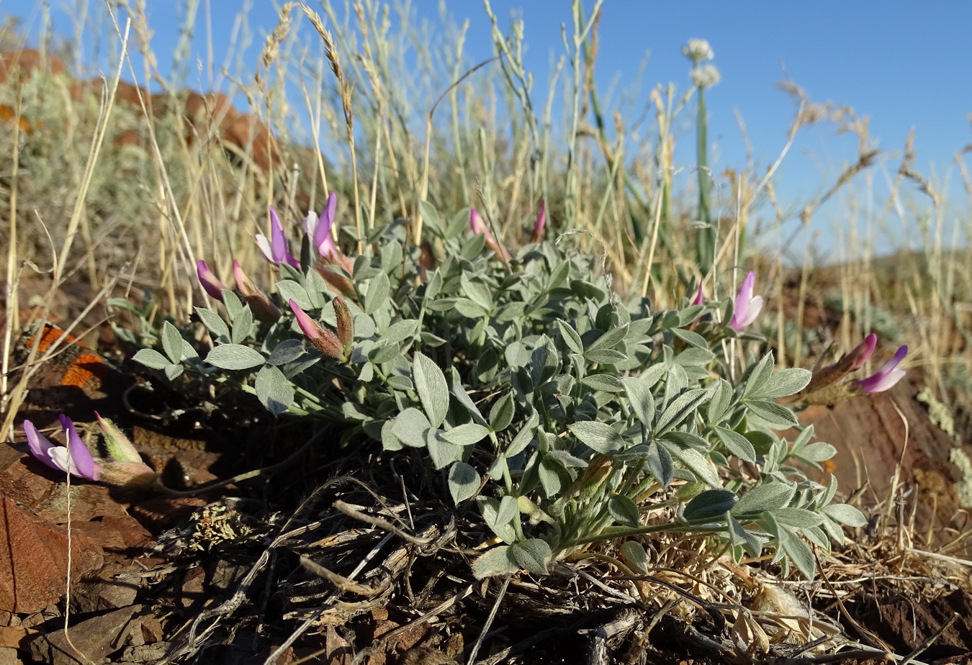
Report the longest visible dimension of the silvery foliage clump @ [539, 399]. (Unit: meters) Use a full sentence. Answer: Measured end to end, the silvery foliage clump @ [539, 399] is approximately 0.153 m.
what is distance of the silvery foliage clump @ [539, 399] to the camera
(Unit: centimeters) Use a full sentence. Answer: Measured from the camera, the silvery foliage clump @ [539, 399] is 18.3 cm away.
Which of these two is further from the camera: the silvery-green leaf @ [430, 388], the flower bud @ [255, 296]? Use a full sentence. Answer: Comparing the silvery-green leaf @ [430, 388] with the flower bud @ [255, 296], the object at greater depth is the flower bud.
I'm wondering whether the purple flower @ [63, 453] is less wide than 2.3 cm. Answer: yes
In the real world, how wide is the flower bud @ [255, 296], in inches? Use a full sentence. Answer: The physical width of the flower bud @ [255, 296] comes out to 0.2 in.
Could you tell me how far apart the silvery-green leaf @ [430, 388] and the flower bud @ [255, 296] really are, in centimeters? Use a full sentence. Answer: Measured point to point, the silvery-green leaf @ [430, 388] and the flower bud @ [255, 296] are 6.2 cm apart.
